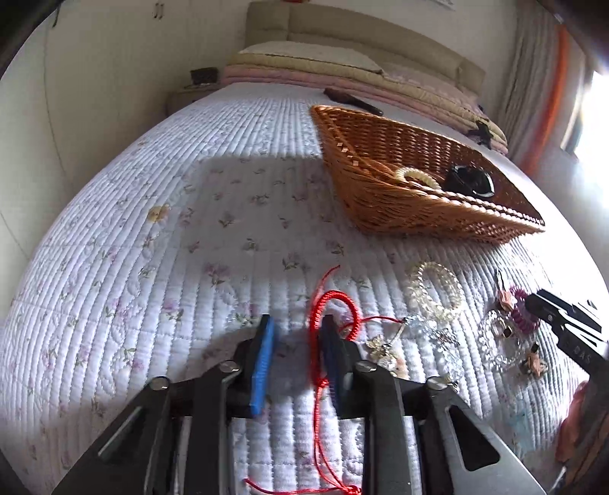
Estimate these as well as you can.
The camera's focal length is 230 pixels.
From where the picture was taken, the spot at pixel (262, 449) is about 81 mm away.
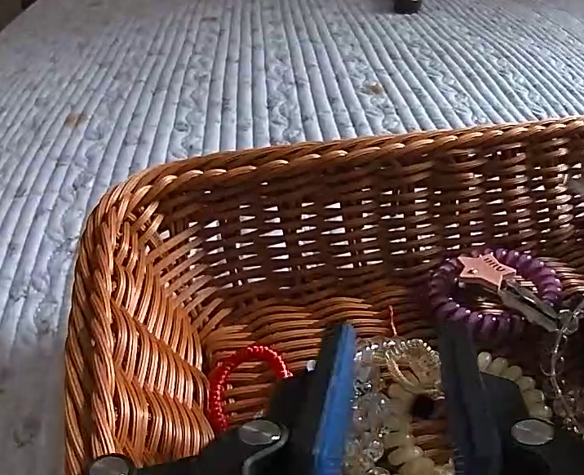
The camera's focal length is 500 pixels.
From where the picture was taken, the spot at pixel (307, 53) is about 417 mm away.
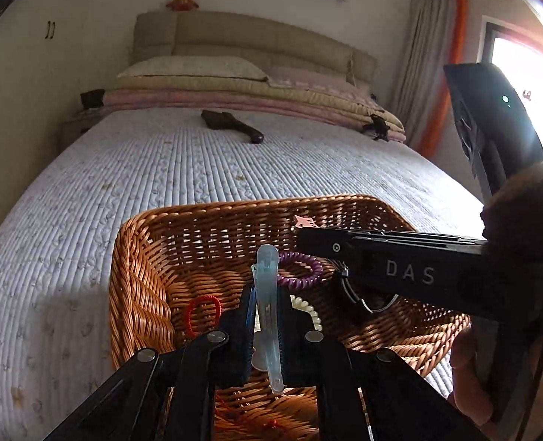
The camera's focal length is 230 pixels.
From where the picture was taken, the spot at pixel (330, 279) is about 203 mm away.
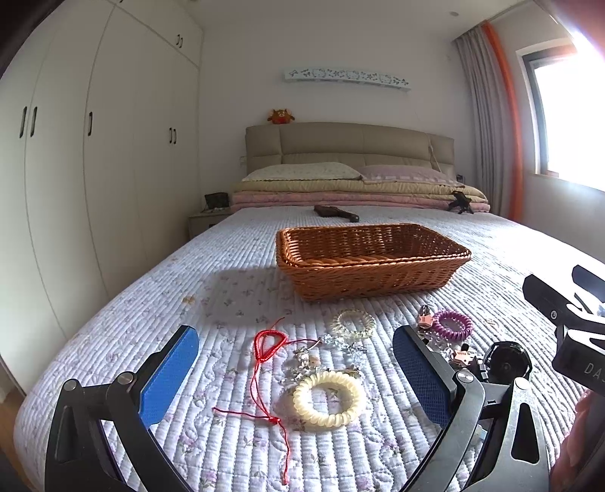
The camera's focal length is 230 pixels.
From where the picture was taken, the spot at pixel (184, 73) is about 1350 mm away.
